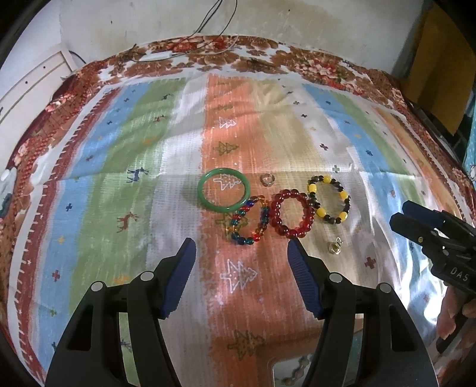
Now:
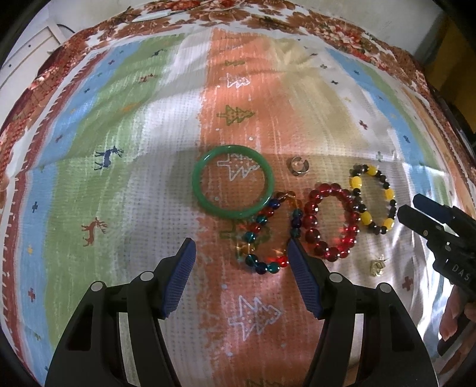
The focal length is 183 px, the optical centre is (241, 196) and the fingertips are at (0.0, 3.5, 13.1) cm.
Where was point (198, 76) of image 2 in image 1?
[198, 118]
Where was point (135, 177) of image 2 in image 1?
[159, 188]
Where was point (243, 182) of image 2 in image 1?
[230, 191]
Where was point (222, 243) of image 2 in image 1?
[217, 226]
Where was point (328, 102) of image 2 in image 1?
[295, 133]
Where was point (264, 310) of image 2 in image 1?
[245, 270]
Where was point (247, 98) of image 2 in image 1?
[234, 136]
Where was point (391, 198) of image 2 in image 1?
[345, 197]
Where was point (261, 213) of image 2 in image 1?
[241, 209]
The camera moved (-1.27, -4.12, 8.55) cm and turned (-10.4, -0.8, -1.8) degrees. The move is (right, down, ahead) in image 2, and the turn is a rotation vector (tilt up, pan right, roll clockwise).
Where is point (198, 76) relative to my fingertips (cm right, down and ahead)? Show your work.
In image 1: (198, 118)
Lens distortion: too large to triangulate
Depth ≈ 22.0 cm
Right of the camera ≈ -6.3 cm
Down from the camera ≈ -17.5 cm
Offset = (right, down, depth) - fingertips = (-6.3, -17.5, 22.0) - (0.0, 3.5, 13.1) = (-6.3, -21.0, 8.9) cm
If I closed now, would that point be between the fingertips? no
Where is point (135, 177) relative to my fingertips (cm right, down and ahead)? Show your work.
In image 1: (159, 188)
Lens distortion: too large to triangulate
Depth ≈ 15.0 cm
Right of the camera ≈ -9.8 cm
Down from the camera ≈ -1.8 cm
Offset = (right, down, depth) - fingertips = (-9.8, -1.8, 15.0) - (0.0, 3.5, 13.1) = (-9.8, -5.3, 1.9) cm
If I closed now, would that point be between the fingertips? no
